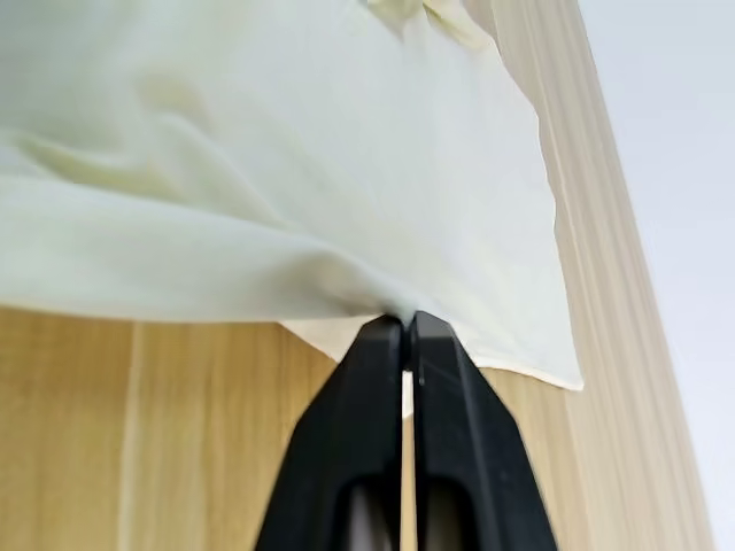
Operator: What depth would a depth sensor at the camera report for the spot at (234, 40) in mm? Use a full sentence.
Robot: The camera is separated from the spot at (234, 40) by 151 millimeters.
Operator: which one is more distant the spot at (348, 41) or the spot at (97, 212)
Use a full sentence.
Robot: Between the spot at (348, 41) and the spot at (97, 212), the more distant from the lens is the spot at (348, 41).
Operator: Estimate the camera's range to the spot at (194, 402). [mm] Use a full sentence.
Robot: Measured from the camera, the spot at (194, 402) is 106 millimeters away.
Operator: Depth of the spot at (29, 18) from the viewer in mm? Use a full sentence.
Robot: The spot at (29, 18) has a depth from the camera of 104 millimeters.
